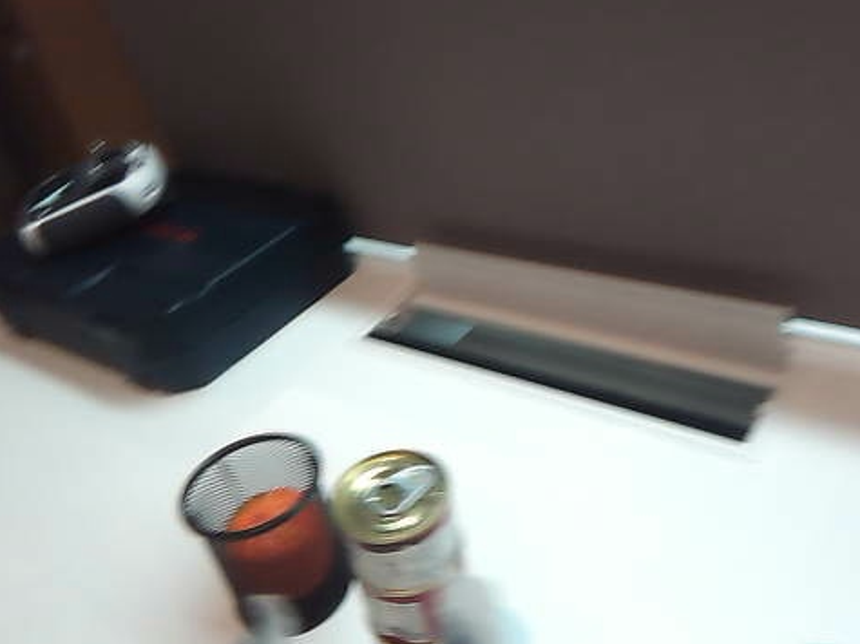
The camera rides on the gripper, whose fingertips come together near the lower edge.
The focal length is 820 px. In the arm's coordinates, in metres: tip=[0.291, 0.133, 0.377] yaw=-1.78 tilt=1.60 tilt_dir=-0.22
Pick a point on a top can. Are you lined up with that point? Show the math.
Top can: pixel (390, 500)
Spot straight below the gripper: below the picture
Gap right in the picture ≈ -0.047 m
Gap up in the picture ≈ 0.212 m
Picture right, in the arm's axes = (cos(yaw), sin(yaw)) = (cos(-1.78), sin(-1.78)) = (-0.208, -0.978)
Picture up, in the arm's axes = (-sin(yaw), cos(yaw)) = (0.978, -0.208)
Move = gap right × picture right + gap up × picture up = -0.047 × (-0.208, -0.978) + 0.212 × (0.978, -0.208) = (0.217, 0.002) m
New position = tip + move = (0.291, 0.133) + (0.217, 0.002) = (0.508, 0.135) m
Length of the move = √(0.217² + 0.002²) = 0.217 m
Lined up (within 0.02 m)? 0.217 ≥ 0.02, so no
